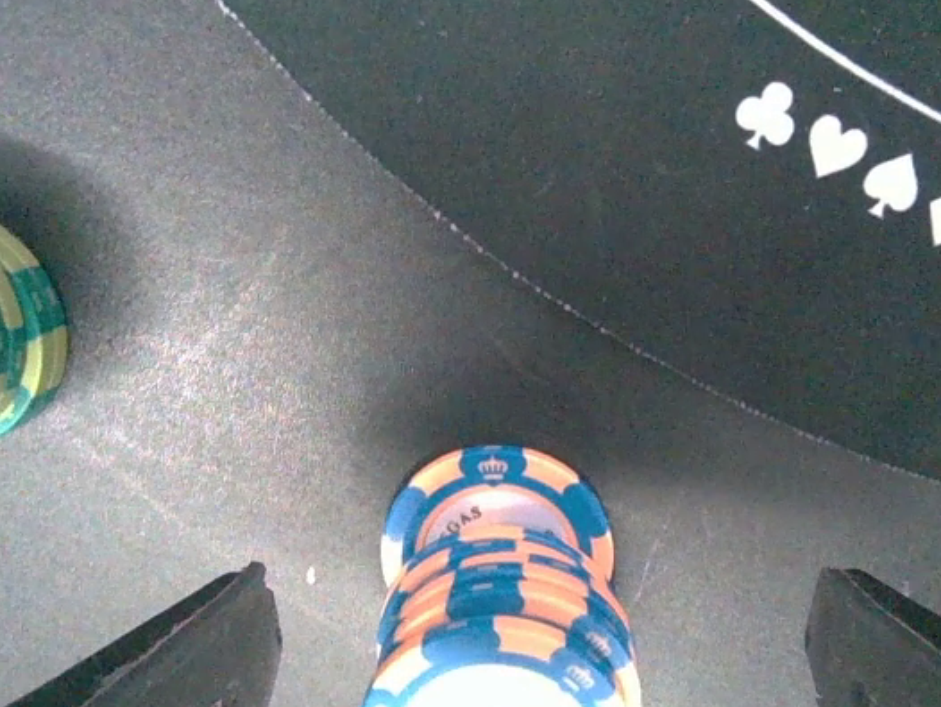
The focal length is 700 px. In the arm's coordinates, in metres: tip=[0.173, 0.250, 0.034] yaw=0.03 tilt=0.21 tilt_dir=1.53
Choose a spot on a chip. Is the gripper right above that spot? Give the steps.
Chip: pixel (483, 485)
Spot straight below the gripper: (542, 603)
Offset right in the picture ≈ -0.009 m
Offset up in the picture ≈ 0.007 m
Picture right, in the arm's axes = (cos(yaw), sin(yaw)) = (cos(0.03), sin(0.03)) = (1.000, 0.030)
Picture up, in the arm's axes = (-sin(yaw), cos(yaw)) = (-0.030, 1.000)
Move = offset right × picture right + offset up × picture up = -0.009 × (1.000, 0.030) + 0.007 × (-0.030, 1.000) = (-0.009, 0.007) m
Goal = tip + move = (0.173, 0.250) + (-0.009, 0.007) = (0.164, 0.257) m
Length of the move = √((-0.009)² + 0.007²) = 0.011 m
Lined up (within 0.02 m)? 0.011 < 0.02, so yes
